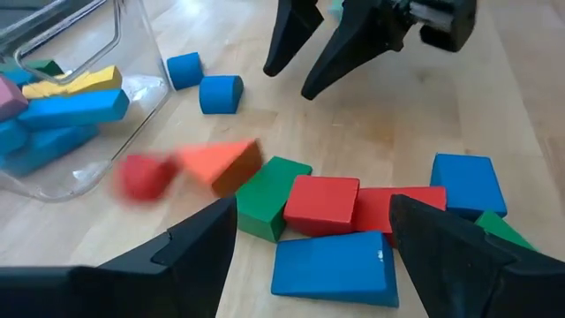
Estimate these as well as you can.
Prompt: If a person has spotted the green block at x=263, y=193, is looking rightward in the picture the right advice for finding the cyan block at x=94, y=107?
A: no B: yes
Response: A: no

Prompt: With scissors working down from the picture's top, which of the cyan block at x=94, y=107 or the green block at x=263, y=193 do they reach first?
A: the green block B: the cyan block
Response: B: the cyan block

Prompt: Supposing the image were spun a quarter turn twice, would the green block at x=263, y=193 lie to the right or left of the cyan block at x=94, y=107?
A: left B: right
Response: A: left

Prompt: Considering only the blue block at x=336, y=268 and the cyan block at x=94, y=107, is the blue block at x=336, y=268 in the background or the foreground?
A: the foreground B: the background
Response: A: the foreground

